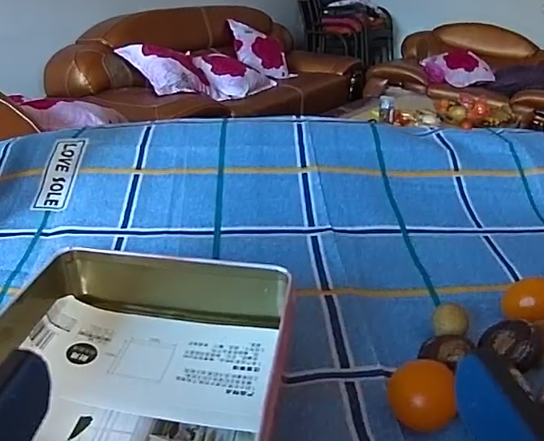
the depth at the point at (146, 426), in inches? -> Approx. 8.8 in
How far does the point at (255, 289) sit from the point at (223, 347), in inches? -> Approx. 1.6 in
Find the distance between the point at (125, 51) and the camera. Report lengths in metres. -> Approx. 2.345 m
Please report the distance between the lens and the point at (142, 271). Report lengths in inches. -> Approx. 11.6 in
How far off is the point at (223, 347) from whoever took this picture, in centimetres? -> Approx. 28.2 cm
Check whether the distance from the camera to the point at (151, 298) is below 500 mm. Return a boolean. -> True
